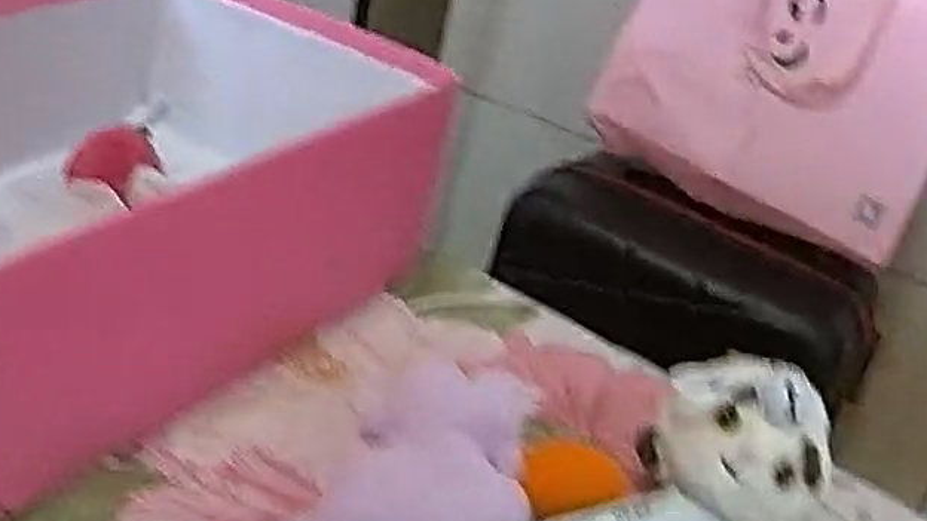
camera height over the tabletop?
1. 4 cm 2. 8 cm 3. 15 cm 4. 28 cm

4.

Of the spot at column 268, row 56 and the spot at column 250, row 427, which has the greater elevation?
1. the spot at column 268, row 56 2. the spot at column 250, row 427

1.

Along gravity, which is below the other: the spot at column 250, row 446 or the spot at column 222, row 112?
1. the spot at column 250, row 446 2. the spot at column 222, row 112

1.

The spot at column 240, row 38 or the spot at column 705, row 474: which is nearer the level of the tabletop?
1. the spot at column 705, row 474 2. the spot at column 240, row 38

1.

